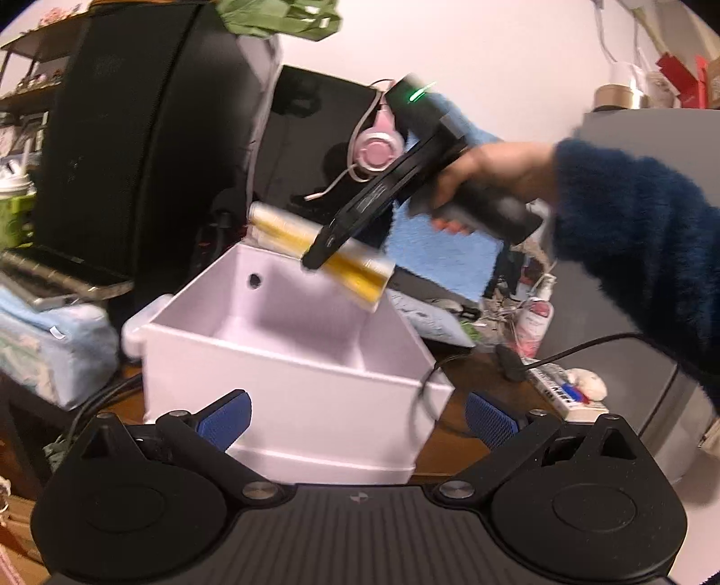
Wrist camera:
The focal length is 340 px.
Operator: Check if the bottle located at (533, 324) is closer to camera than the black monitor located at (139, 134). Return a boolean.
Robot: false
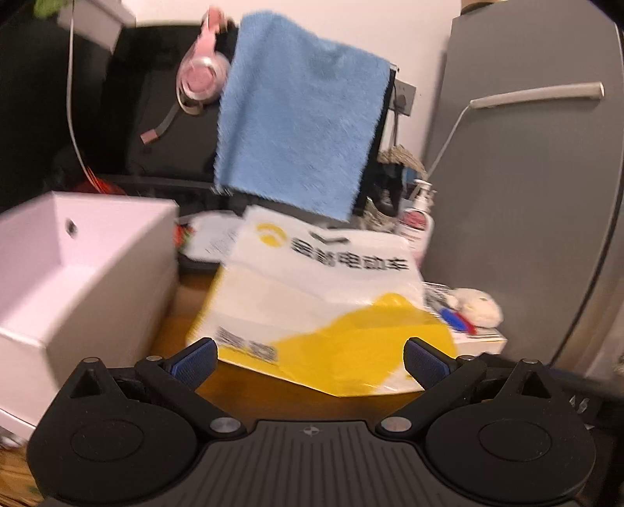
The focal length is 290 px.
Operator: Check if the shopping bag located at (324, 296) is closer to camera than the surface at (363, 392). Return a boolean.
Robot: false
